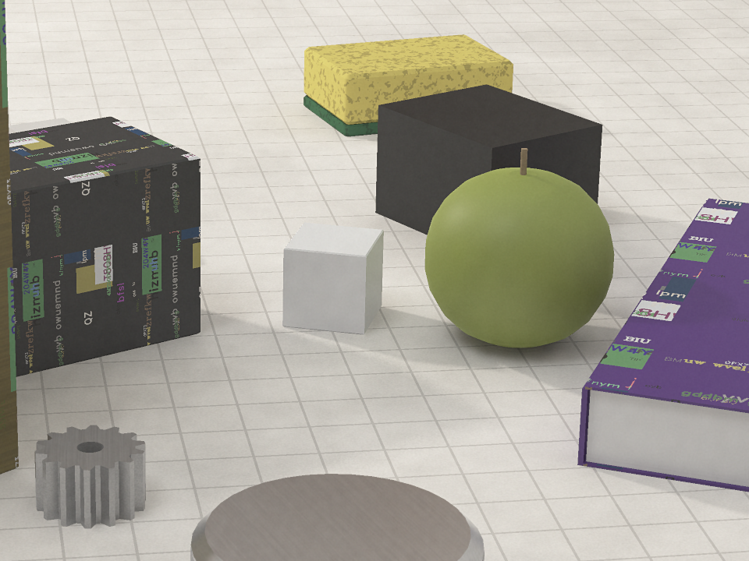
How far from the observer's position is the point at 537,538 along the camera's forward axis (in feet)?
2.507

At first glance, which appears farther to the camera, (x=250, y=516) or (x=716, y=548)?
(x=716, y=548)

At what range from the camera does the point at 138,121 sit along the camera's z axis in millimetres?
1194

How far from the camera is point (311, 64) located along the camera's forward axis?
3.966 ft

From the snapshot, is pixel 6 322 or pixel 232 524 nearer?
pixel 232 524

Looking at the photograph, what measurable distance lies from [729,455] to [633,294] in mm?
185

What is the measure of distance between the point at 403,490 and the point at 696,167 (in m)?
0.470

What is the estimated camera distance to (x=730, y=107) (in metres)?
1.246

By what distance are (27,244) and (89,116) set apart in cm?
34.4

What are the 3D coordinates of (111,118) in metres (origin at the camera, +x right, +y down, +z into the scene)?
(-0.104, -0.065, 0.945)

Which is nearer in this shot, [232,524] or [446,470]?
[232,524]

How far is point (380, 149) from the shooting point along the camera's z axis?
1.057m

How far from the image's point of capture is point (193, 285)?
0.916m

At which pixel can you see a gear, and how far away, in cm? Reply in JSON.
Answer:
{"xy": [90, 476], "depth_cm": 75.7}

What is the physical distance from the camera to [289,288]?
3.043 ft

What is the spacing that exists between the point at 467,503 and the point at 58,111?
49.0 cm

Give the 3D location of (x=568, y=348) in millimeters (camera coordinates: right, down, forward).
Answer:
(75, 26, 920)

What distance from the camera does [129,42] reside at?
1341 mm

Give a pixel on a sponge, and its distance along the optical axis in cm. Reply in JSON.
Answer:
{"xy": [394, 75], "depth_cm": 117.6}
